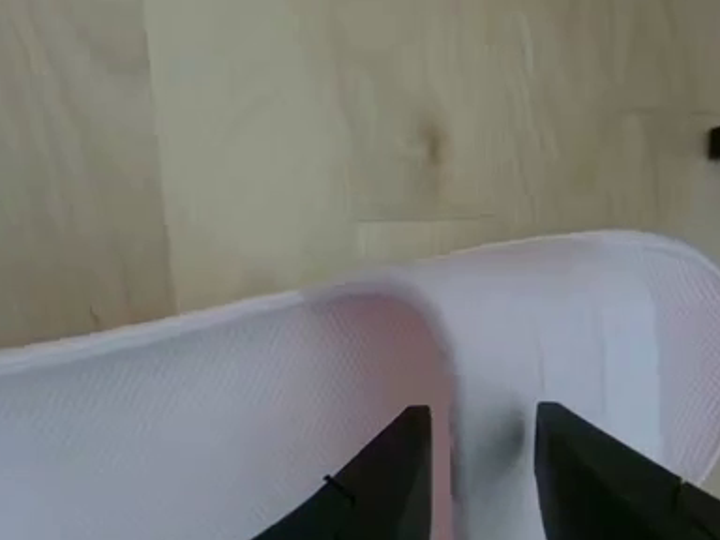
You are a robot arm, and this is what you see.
<question>How far is the pink slide from the fingertips, broken down into sideways, up-down and forward-back?
A) right by 7.4 centimeters, then down by 1.5 centimeters, then forward by 1.9 centimeters
B) left by 7.4 centimeters, then down by 1.5 centimeters, then forward by 1.9 centimeters</question>
<answer>B) left by 7.4 centimeters, then down by 1.5 centimeters, then forward by 1.9 centimeters</answer>
